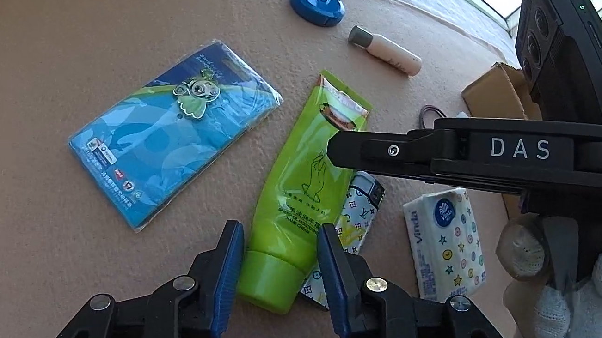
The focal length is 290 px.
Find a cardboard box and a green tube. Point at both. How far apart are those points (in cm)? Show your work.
Cardboard box: pixel (500, 94), depth ≈ 23.4 cm
Green tube: pixel (302, 195), depth ≈ 13.6 cm
Gap in the image plane ≈ 24.1 cm
Depth gap = 23.4 - 13.6 = 9.8 cm
Total distance = √(gap in the image plane² + depth gap²) = √(24.1² + 9.8²) = 26.0 cm
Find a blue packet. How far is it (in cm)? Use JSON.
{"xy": [161, 136], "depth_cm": 13.3}
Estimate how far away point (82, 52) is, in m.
0.137
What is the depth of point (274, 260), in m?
0.116
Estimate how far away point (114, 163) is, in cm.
11.8
